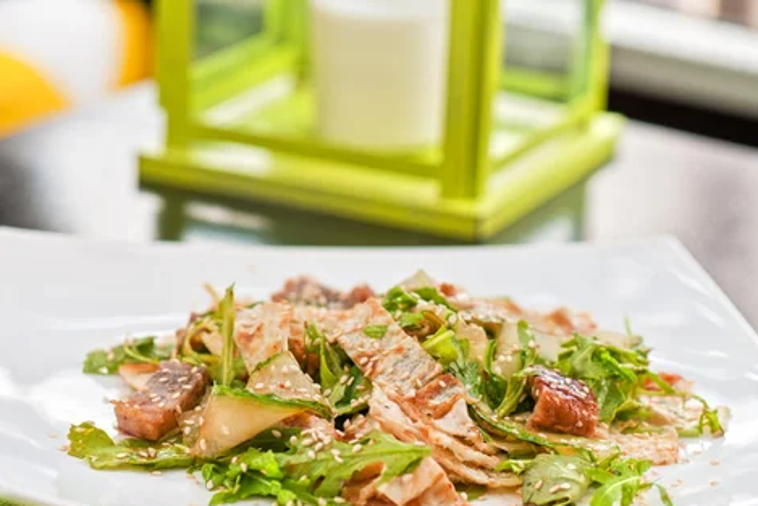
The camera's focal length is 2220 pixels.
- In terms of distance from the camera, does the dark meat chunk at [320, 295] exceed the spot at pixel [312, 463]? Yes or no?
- yes
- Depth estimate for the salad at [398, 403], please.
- 64.0 cm
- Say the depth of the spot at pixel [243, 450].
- 63.0 cm
